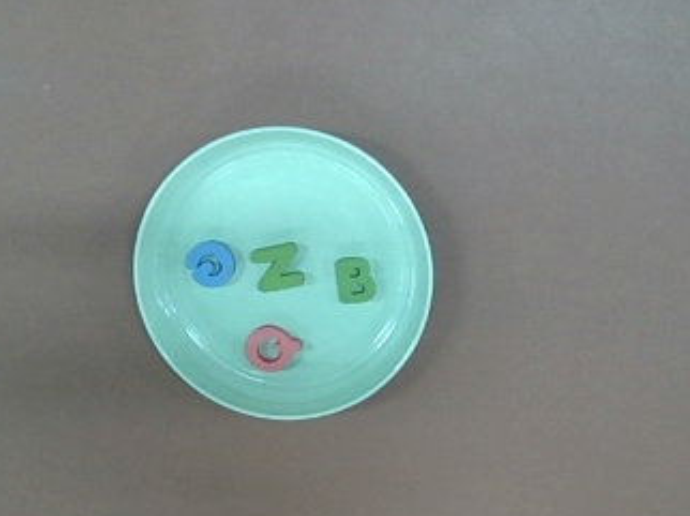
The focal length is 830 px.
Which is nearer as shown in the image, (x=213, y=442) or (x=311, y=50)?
(x=311, y=50)

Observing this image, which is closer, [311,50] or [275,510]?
[311,50]

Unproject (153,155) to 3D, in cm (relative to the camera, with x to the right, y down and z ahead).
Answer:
(-12.8, -6.8, 57.0)

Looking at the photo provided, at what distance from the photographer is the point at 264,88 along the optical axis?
1.826 ft

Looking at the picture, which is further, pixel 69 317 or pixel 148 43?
pixel 69 317

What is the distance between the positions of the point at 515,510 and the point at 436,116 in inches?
11.45

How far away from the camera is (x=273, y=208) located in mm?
567

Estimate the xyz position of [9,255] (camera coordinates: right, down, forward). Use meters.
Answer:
(-0.232, 0.000, 0.589)

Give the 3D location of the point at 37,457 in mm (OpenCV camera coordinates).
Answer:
(-227, 148, 616)

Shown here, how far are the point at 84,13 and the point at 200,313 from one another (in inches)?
8.23

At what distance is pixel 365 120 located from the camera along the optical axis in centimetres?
55.5

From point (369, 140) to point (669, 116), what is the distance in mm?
197

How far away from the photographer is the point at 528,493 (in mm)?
593

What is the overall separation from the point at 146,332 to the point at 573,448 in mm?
317

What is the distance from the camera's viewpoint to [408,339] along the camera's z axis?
0.556m

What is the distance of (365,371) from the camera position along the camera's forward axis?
0.573 meters

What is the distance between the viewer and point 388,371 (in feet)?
1.836

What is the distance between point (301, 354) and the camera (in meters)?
0.583

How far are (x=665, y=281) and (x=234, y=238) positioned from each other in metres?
0.296

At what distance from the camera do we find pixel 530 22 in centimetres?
53.7

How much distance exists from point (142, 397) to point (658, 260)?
0.376m
